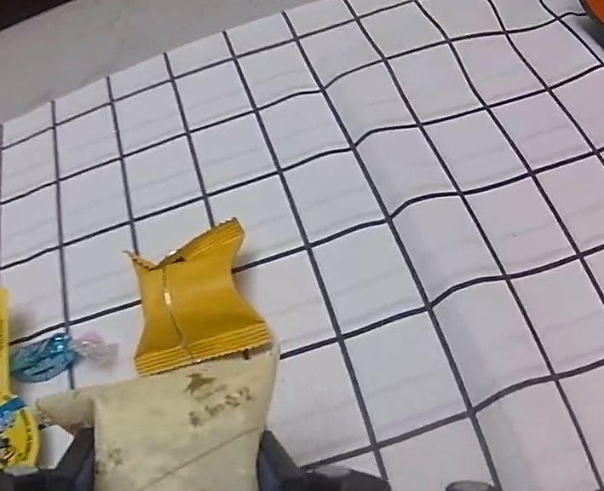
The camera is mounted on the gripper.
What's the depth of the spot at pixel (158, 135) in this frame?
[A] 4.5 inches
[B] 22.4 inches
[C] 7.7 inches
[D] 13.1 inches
D
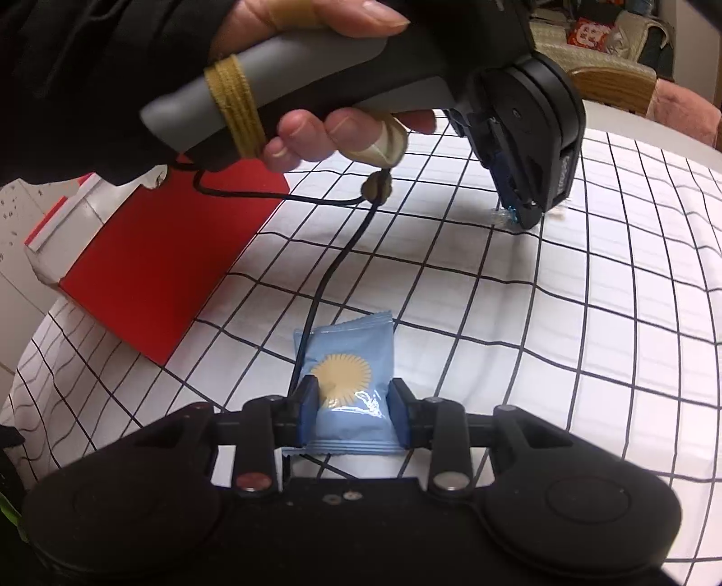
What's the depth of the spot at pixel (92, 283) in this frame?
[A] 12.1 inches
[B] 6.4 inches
B
